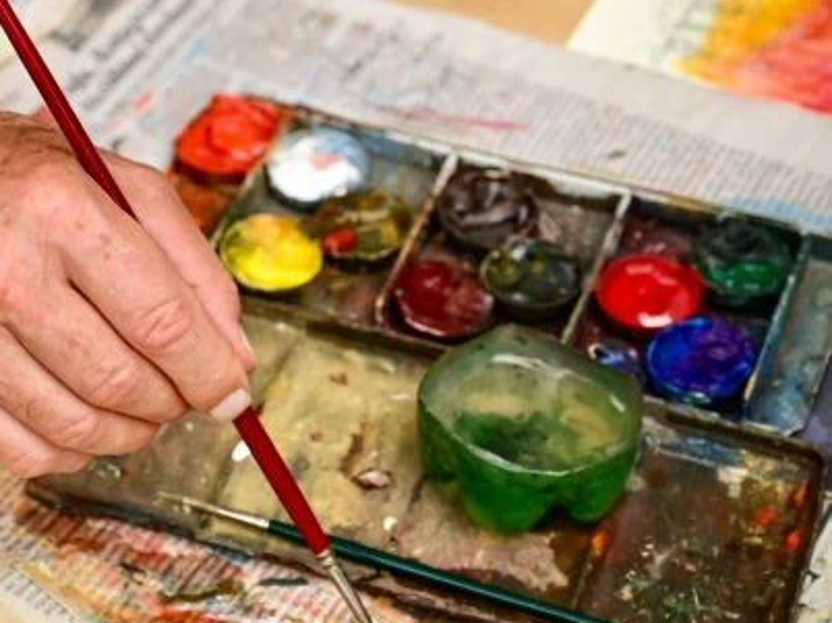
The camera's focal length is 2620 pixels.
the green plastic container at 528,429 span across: 6 centimeters
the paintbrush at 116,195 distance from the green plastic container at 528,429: 14 centimeters
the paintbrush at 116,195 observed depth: 70 centimeters
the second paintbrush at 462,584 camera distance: 72 centimeters
